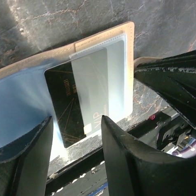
[INFO] the black credit card at x=64, y=98 camera range (centimeters): 14.0
[INFO] Distance (point x=120, y=178, the black credit card at x=64, y=98) (centimeters): 7.8
[INFO] range point x=8, y=68 to point x=86, y=45 (centimeters): 5.9
[INFO] point x=86, y=45 depth estimate (centimeters): 13.5
[INFO] point x=171, y=100 range from camera (centimeters): 17.3
[INFO] point x=74, y=23 distance from viewpoint (centimeters): 12.6
[INFO] point x=8, y=68 observed depth (centimeters): 10.9
